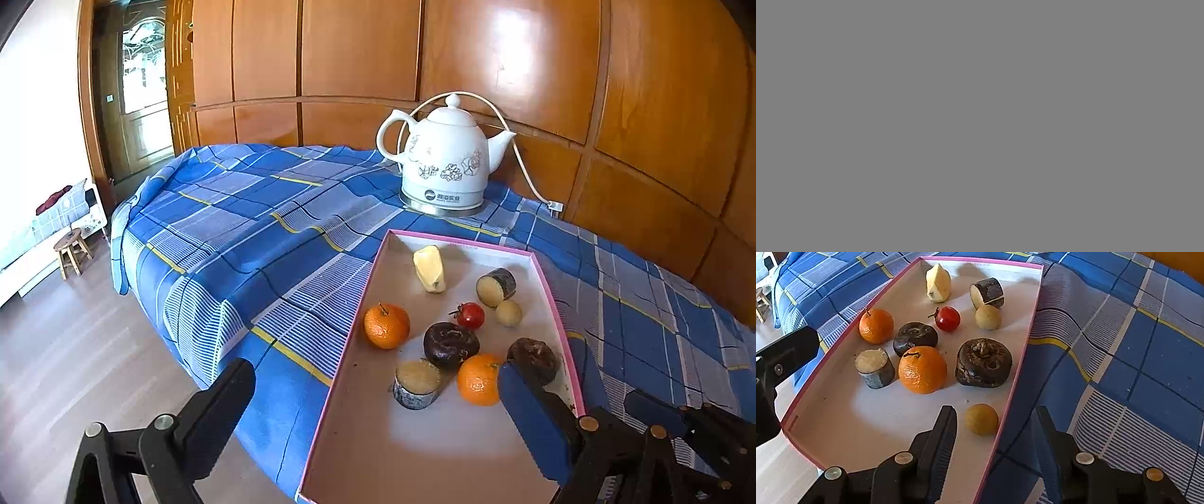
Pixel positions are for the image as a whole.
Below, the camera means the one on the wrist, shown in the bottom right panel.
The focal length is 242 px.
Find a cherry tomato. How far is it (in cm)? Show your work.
Location: (947, 318)
Opposite edges: (941, 307), (953, 330)
Span in pixels = √((953 − 941)² + (330 − 307)²) = 26 px
Real span ≈ 2.7 cm
Depth = focal length × real span / span in pixels = 242 × 2.7 / 26 = 25.1 cm
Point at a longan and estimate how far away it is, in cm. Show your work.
Location: (987, 317)
Opposite edges: (975, 317), (1001, 317)
Span in pixels = 1001 − 975 = 26 px
Real span ≈ 2.7 cm
Depth = focal length × real span / span in pixels = 242 × 2.7 / 26 = 25.1 cm
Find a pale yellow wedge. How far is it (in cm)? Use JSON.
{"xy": [938, 283], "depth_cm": 27.6}
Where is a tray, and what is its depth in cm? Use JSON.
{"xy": [841, 388], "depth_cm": 21.0}
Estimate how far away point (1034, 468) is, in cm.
15.0
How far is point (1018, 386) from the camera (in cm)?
19.3
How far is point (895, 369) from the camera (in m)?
0.224
